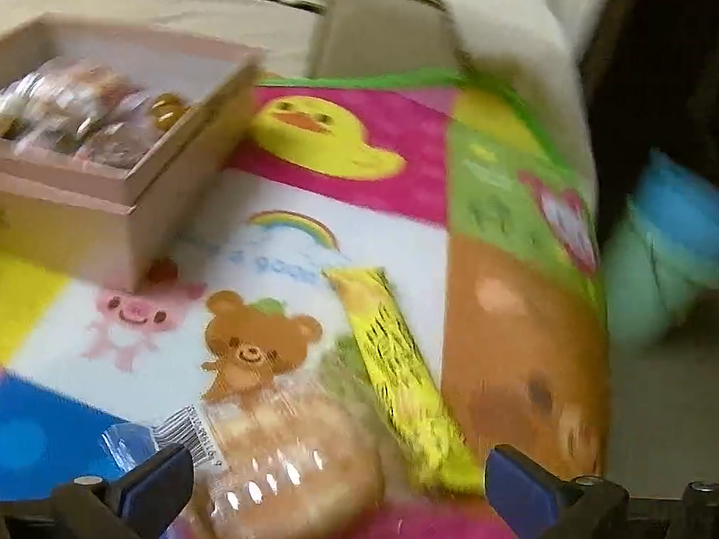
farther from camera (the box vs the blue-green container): blue-green container
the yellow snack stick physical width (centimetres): 2.7
